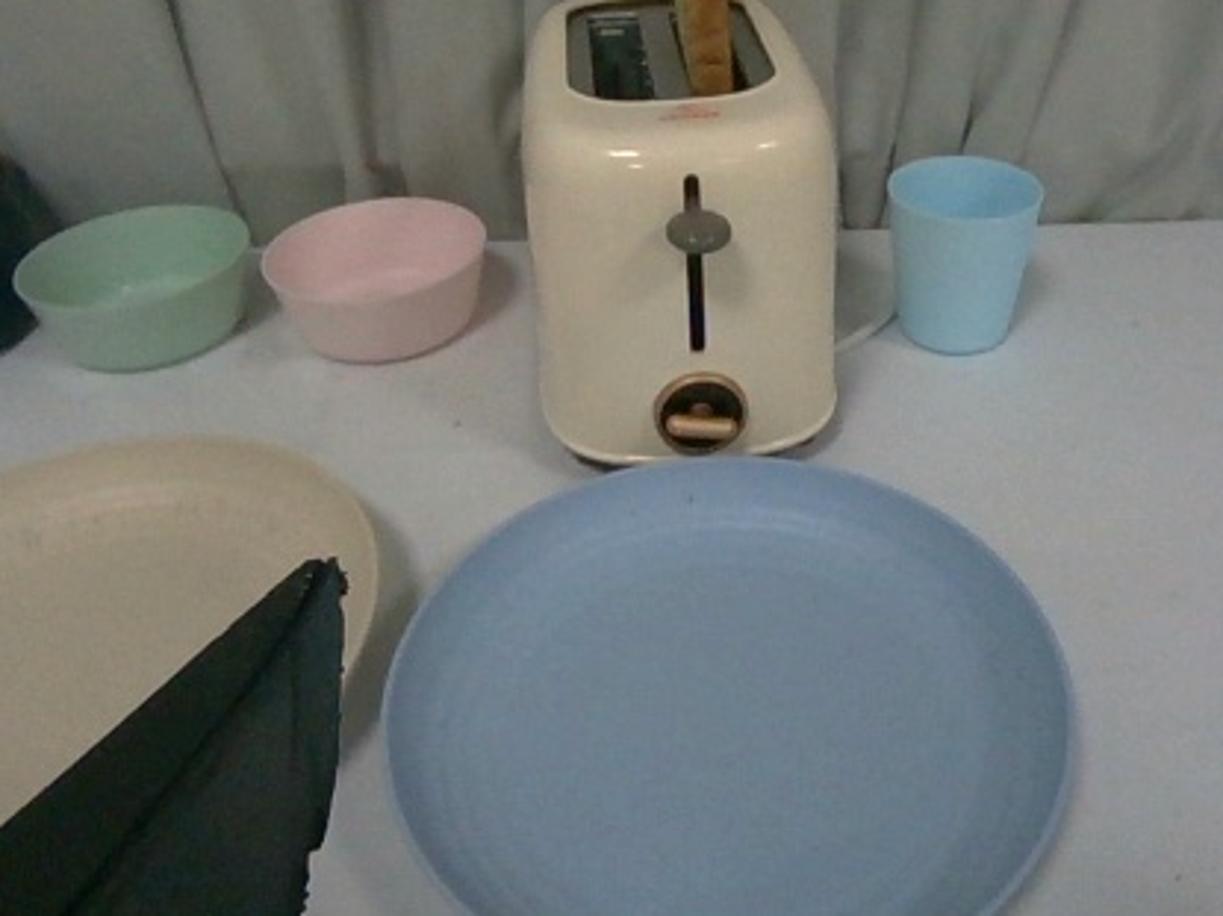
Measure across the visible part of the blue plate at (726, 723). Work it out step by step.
Actual span ≈ 22.0 cm
Edge pixels: (387, 727), (1071, 727)
Span in the image = 1071 - 387 = 684 px
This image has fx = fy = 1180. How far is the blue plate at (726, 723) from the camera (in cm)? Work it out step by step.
Depth = focal length * actual span / span in the image = 1180 * 22.0 / 684 = 38.0 cm
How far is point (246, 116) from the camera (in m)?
0.67
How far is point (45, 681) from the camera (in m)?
0.42
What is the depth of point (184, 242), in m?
0.68
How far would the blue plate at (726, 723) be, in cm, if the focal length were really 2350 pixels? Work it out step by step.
Depth = focal length * actual span / span in the image = 2350 * 22.0 / 684 = 75.6 cm
